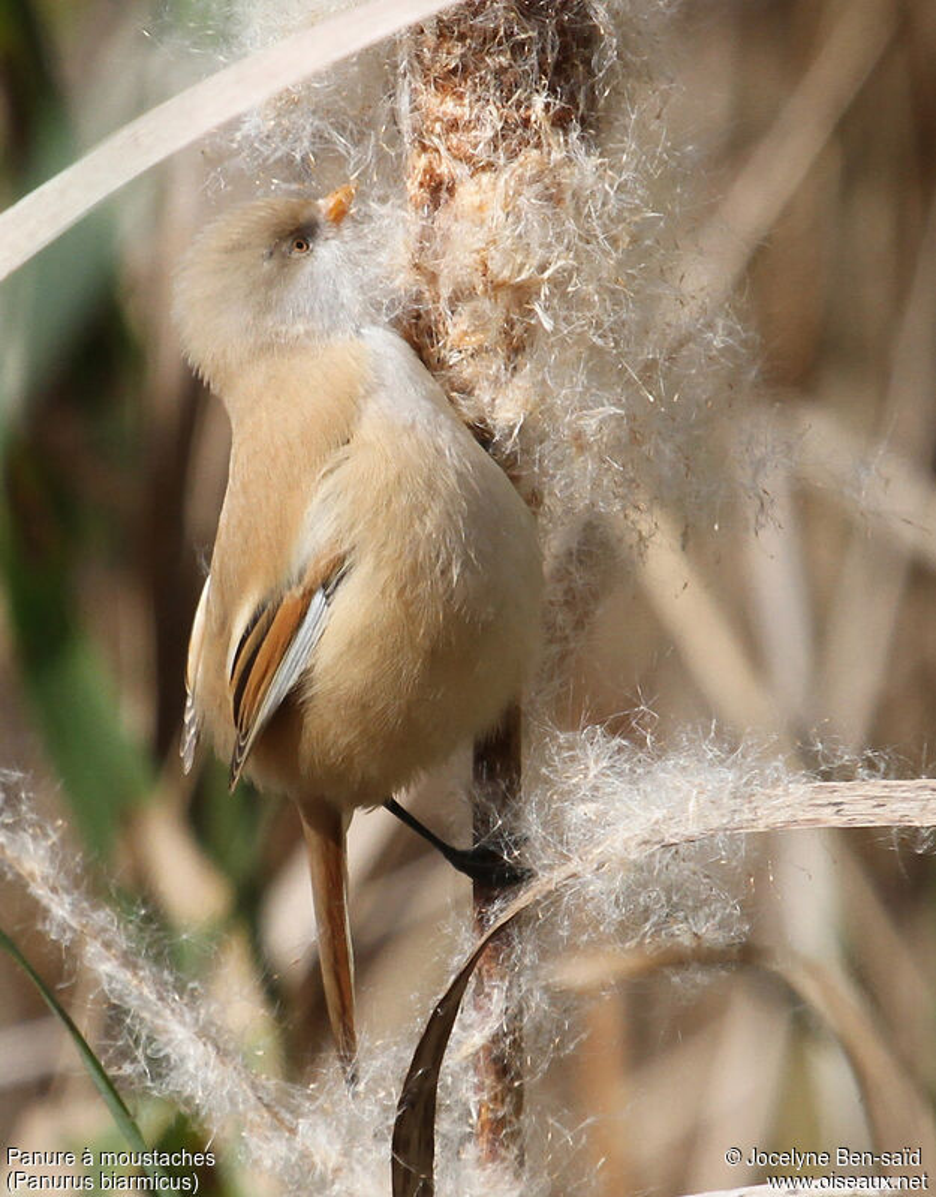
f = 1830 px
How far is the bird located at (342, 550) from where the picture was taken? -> The bird located at (342, 550) sits about 25.4 cm away.
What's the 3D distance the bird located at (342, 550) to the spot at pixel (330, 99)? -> About 6.7 cm.
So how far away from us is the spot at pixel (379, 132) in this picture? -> About 26.8 cm.
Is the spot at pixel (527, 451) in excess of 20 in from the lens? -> no
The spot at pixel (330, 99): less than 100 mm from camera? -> no
